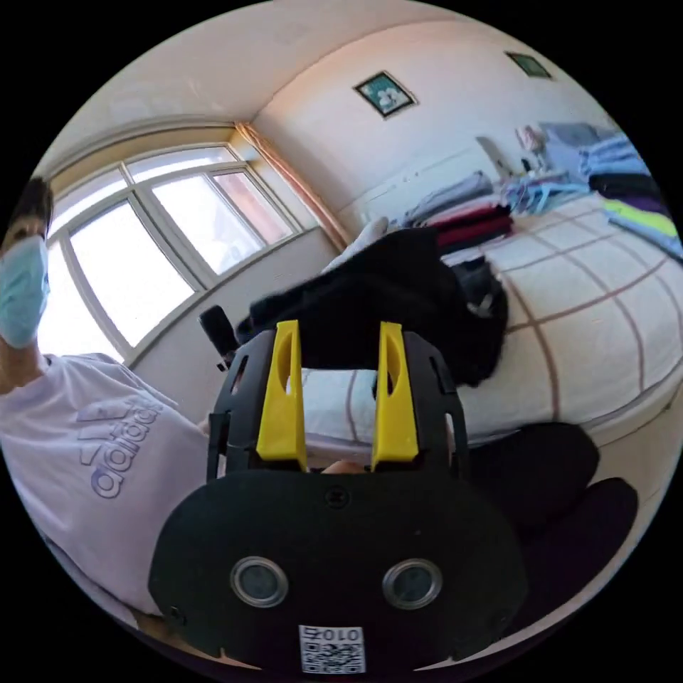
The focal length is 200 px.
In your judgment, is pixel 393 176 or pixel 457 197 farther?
pixel 393 176

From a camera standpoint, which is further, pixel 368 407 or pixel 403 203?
pixel 403 203

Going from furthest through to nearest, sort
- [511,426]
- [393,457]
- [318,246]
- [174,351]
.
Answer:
[318,246], [174,351], [511,426], [393,457]

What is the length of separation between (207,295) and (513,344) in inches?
53.73

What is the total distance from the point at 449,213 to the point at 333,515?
73.1 centimetres

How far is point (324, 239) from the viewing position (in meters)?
2.02

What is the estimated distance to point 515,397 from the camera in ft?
0.62

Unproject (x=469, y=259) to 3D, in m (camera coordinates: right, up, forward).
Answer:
(0.390, 0.274, 0.496)

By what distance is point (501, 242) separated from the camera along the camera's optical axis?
44.9 cm

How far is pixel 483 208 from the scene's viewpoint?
41.4cm

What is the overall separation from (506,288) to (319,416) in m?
0.50

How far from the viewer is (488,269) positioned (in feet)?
1.20

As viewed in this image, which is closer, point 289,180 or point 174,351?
point 174,351

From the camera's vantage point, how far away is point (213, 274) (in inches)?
48.78

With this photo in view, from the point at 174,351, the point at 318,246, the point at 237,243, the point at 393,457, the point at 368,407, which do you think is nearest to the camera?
the point at 393,457

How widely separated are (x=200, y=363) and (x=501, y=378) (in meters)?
1.21

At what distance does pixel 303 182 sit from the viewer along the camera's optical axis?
1.71 metres

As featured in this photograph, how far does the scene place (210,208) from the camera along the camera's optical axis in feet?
4.41

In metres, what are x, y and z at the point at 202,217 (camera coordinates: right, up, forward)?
(-1.234, 1.170, 1.277)

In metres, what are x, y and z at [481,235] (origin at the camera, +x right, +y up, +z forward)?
(0.442, 0.359, 0.478)

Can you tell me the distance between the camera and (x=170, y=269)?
1023 millimetres

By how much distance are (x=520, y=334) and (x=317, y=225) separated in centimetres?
235.7

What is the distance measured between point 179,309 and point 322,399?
1.05 m
